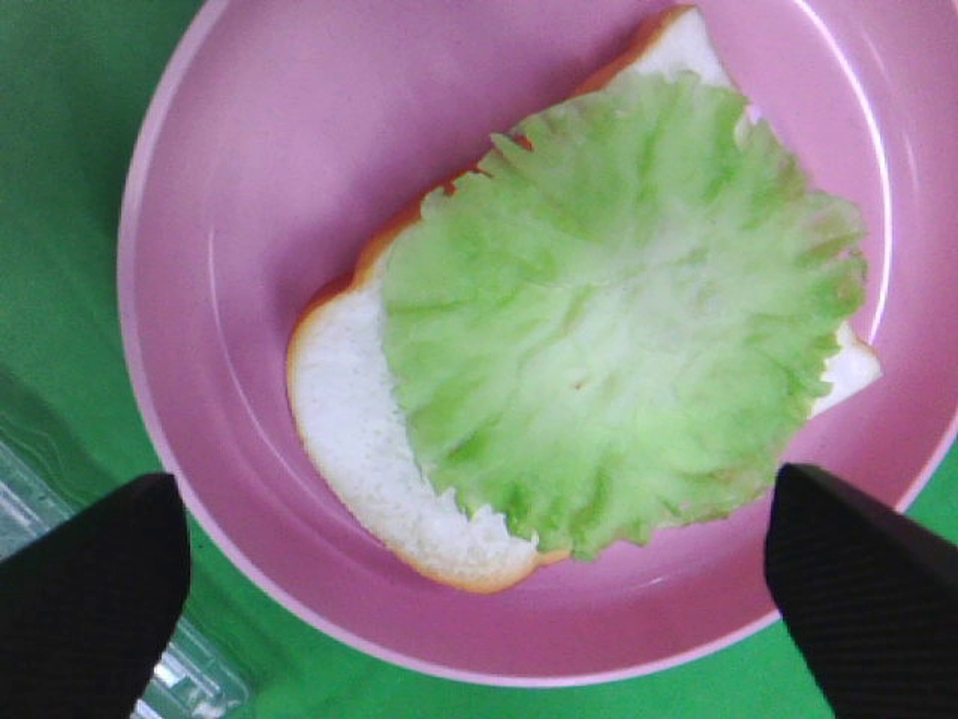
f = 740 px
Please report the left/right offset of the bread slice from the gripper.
2.9 cm left
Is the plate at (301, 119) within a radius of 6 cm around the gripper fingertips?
nope
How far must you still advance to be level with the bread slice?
5.6 cm
